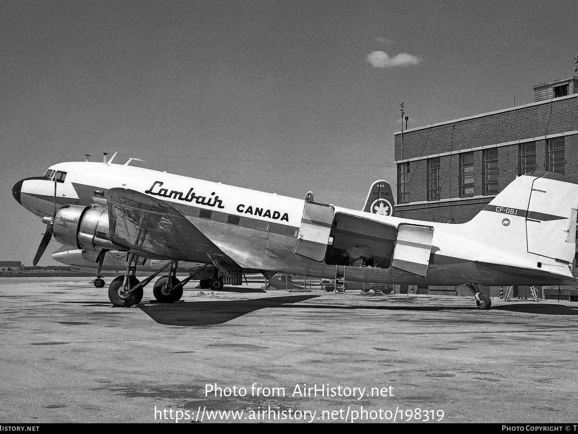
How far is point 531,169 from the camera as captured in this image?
117 ft

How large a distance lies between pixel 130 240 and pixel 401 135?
28655mm

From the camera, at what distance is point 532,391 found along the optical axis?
7483 millimetres

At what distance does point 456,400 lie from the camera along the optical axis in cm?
695

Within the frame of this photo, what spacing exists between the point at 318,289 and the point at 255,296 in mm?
10193

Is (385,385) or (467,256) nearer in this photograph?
(385,385)

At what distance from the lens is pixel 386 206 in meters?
35.6

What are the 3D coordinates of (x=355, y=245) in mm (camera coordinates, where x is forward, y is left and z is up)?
(22286, -2595, -1097)

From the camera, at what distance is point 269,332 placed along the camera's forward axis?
14073mm

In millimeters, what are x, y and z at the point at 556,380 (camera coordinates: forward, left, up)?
(8230, -3867, -2358)

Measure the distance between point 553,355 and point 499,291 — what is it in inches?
1080

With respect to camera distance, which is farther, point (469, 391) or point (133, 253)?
point (133, 253)

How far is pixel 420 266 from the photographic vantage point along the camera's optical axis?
21.2 meters

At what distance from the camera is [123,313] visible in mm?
18770

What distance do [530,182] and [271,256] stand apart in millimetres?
10157

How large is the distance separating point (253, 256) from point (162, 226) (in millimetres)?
3712

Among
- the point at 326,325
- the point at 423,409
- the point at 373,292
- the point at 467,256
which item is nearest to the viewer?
the point at 423,409

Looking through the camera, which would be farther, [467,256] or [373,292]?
[373,292]

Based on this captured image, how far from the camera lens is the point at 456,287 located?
3849cm

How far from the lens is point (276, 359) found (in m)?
10.1

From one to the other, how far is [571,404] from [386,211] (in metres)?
29.0

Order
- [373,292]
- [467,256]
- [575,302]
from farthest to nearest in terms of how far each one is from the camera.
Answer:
[373,292] → [575,302] → [467,256]

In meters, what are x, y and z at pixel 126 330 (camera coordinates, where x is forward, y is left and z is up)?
(14.04, 3.96, -2.75)
